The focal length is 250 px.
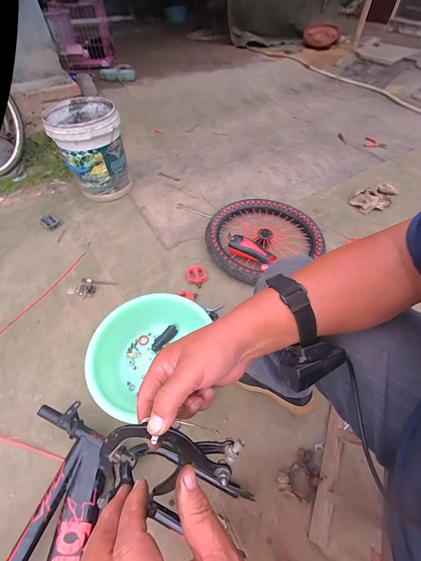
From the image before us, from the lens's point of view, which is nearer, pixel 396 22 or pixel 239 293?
pixel 239 293

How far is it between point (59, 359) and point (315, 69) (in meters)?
2.66

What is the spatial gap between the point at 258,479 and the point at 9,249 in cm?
122.7

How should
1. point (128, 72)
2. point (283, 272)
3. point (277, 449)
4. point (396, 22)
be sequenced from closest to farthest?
point (283, 272) < point (277, 449) < point (396, 22) < point (128, 72)

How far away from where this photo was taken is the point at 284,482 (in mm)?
589

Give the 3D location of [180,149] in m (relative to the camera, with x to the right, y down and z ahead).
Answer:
(-0.198, -0.876, 1.694)

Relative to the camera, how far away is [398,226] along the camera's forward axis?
0.28 m

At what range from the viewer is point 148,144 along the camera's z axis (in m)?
1.70

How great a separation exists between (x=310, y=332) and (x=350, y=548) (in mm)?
626

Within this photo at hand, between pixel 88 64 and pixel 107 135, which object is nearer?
pixel 107 135

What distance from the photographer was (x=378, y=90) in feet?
5.24

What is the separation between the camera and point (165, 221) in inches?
47.48

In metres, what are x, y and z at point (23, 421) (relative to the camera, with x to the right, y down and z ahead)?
(-0.505, 0.379, 0.682)

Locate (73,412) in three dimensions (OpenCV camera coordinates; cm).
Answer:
(-33.1, 32.0, 61.2)

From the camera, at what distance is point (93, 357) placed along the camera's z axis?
0.70 meters

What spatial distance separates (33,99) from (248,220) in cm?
145.5

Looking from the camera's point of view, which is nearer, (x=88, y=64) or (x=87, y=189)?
(x=87, y=189)

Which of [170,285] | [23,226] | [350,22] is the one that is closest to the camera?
[170,285]

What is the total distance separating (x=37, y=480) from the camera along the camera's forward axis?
61.6 centimetres

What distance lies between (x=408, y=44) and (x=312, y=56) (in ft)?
2.75

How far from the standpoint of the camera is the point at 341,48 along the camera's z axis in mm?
1621

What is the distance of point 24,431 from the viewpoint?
0.67 metres

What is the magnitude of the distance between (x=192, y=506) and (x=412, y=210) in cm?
141.5
